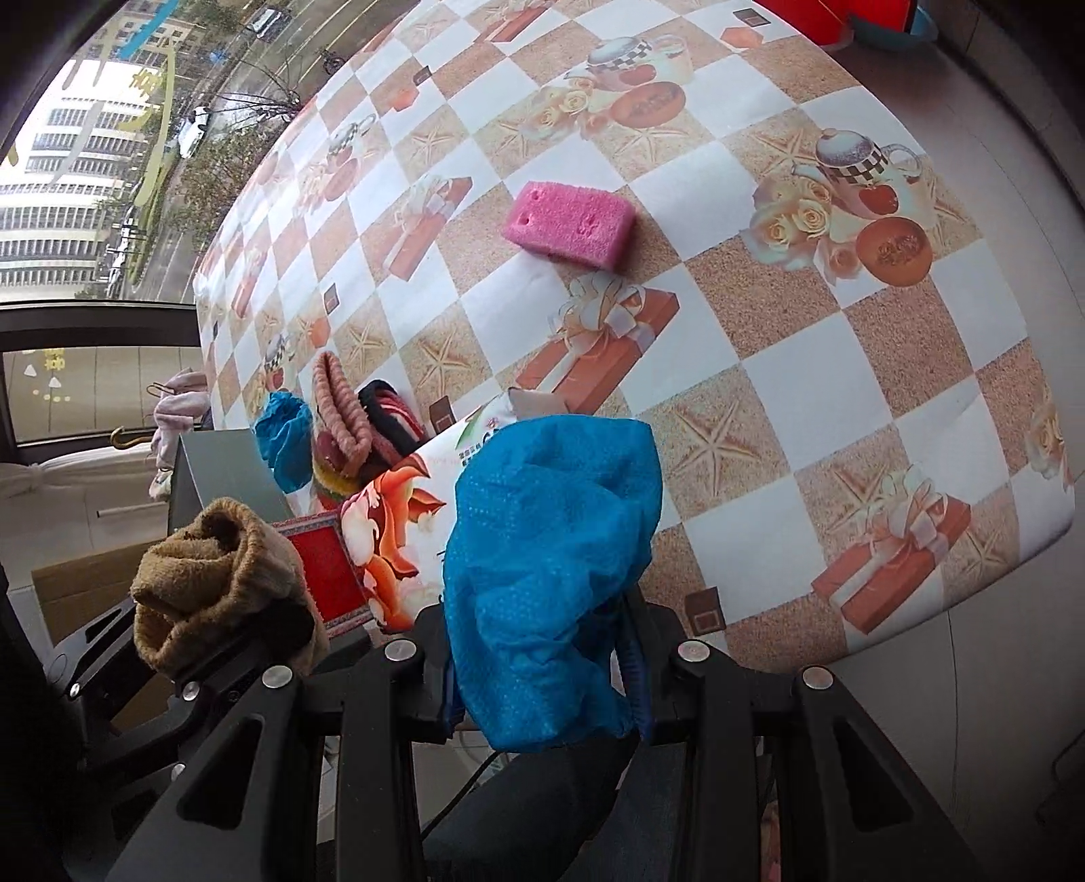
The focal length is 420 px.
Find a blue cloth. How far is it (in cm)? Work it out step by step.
Position in the image: (559, 501)
Edges: (444, 568), (620, 592)
Apparent span = √((620 - 444)² + (592 - 568)²) = 178 px
Physical span ≈ 3.6 cm
Distance = focal length × physical span / apparent span = 420 × 3.6 / 178 = 8.5 cm
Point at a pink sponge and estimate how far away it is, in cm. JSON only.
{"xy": [582, 224], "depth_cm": 20.1}
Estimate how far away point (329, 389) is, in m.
0.232
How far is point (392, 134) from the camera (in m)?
0.277
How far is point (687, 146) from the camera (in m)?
0.187
